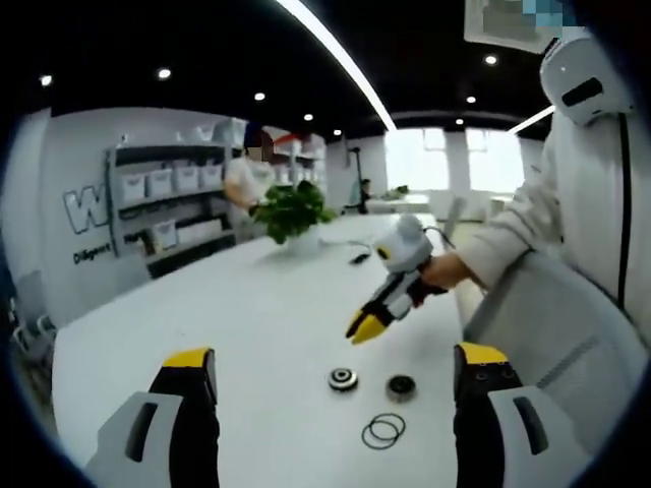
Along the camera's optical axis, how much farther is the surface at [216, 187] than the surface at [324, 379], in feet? About 6 ft.
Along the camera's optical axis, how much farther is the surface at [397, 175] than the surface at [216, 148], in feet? About 9 ft.
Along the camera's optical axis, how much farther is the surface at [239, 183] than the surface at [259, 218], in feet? About 2 ft.
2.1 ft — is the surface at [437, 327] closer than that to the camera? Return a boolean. True
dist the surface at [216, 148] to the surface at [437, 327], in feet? About 9 ft.
